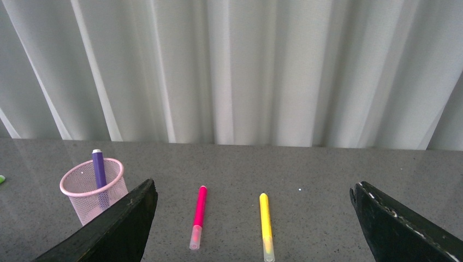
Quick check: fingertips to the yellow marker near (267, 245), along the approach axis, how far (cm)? 16.5 centimeters
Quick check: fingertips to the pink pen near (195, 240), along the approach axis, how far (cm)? 17.7 centimeters
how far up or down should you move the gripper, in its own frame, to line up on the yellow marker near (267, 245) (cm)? 26.3 centimeters down
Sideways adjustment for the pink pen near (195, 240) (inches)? 2.5 inches to the left
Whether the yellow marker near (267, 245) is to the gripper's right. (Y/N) Y
